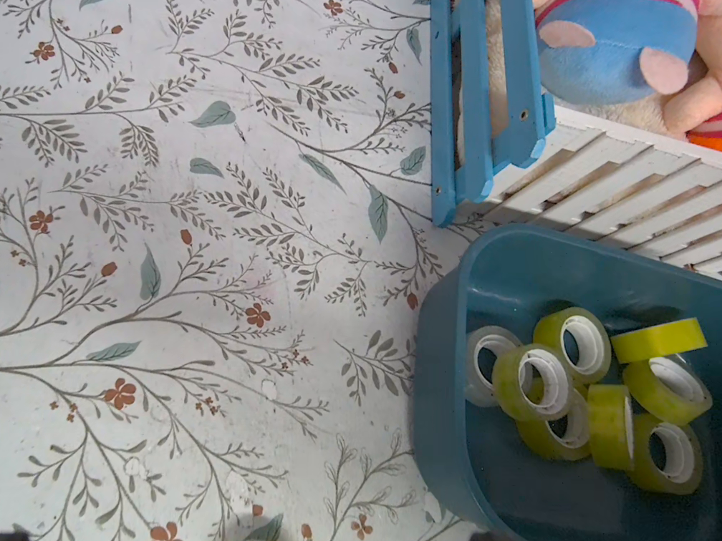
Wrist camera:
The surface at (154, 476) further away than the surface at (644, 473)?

No.

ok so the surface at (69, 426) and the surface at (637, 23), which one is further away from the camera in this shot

I think the surface at (637, 23).

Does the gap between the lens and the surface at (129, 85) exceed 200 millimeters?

Yes.

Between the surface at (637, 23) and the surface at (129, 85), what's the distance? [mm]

The distance is about 310 millimeters.

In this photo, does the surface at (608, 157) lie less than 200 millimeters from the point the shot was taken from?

No.

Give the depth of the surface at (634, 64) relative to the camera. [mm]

The surface at (634, 64) sits about 333 millimeters away.

